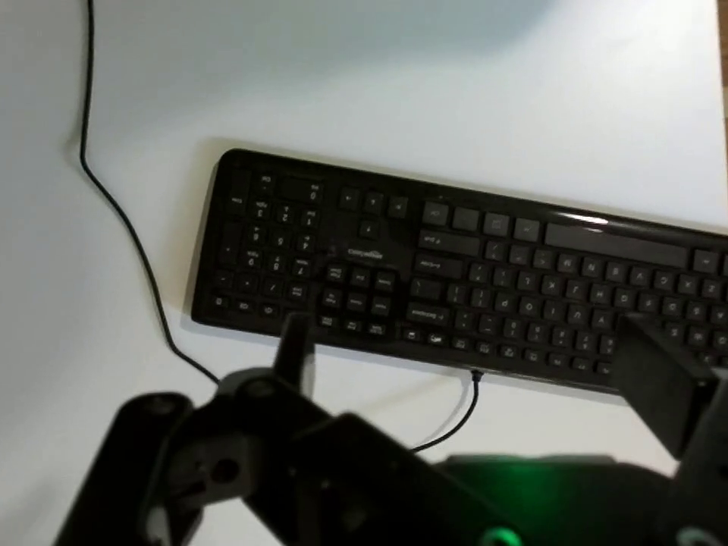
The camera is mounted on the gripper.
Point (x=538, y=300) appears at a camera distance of 43.2 cm.
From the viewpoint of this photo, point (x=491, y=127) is 44.0 cm away.
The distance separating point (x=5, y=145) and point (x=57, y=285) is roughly 11.6 cm.
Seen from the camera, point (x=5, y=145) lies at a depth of 43.3 cm.
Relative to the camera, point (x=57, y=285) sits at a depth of 44.0 cm.
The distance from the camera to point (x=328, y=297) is 42.2 cm.
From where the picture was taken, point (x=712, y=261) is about 43.6 cm away.
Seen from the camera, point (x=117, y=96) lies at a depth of 43.3 cm.
